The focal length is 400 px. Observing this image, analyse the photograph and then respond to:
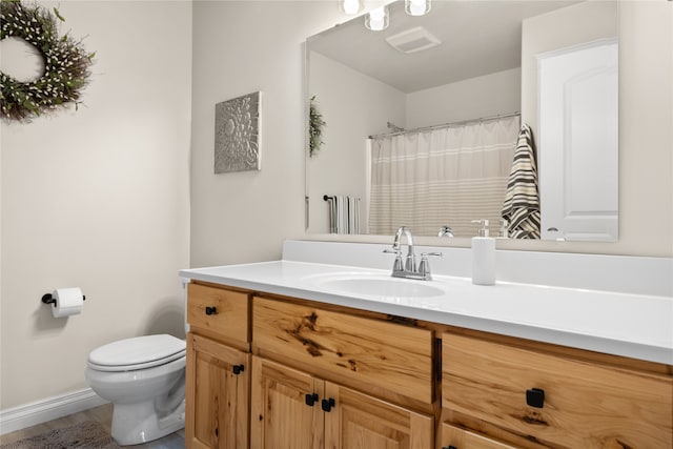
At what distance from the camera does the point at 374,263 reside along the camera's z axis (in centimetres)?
168

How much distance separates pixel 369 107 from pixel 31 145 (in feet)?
5.56

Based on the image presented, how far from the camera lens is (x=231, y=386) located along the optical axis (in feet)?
4.56

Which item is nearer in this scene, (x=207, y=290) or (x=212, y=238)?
(x=207, y=290)

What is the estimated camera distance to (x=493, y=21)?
4.72 feet

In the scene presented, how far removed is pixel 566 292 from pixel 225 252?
1.81 m

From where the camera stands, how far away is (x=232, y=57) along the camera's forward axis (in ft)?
7.76

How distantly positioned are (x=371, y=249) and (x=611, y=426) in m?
1.08

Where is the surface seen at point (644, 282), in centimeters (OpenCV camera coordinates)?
(84, 16, 111)

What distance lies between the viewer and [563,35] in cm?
128

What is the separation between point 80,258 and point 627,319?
2.41 m

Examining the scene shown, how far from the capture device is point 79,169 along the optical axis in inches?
85.8

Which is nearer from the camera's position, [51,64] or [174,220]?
[51,64]

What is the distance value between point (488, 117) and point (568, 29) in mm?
340

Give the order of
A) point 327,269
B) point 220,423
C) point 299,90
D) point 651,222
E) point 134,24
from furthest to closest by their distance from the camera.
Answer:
1. point 134,24
2. point 299,90
3. point 327,269
4. point 220,423
5. point 651,222

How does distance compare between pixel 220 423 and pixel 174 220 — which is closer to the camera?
pixel 220 423

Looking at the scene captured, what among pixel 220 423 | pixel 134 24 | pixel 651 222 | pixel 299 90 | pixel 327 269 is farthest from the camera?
pixel 134 24

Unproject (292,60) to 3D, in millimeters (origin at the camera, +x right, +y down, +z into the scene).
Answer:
(-220, -826, 2037)

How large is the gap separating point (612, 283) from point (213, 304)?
1275 mm

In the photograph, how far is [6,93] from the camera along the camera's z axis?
194cm

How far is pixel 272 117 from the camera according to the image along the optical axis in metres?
2.13

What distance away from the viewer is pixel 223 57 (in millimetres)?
2432

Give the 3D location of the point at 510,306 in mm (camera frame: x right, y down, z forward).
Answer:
(408, 192, 949)
